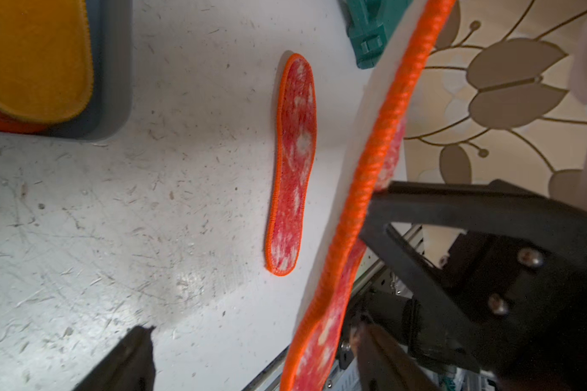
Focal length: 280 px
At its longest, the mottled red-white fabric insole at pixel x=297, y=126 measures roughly 243 millimetres.
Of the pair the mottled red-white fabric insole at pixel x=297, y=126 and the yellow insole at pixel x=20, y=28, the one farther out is the mottled red-white fabric insole.
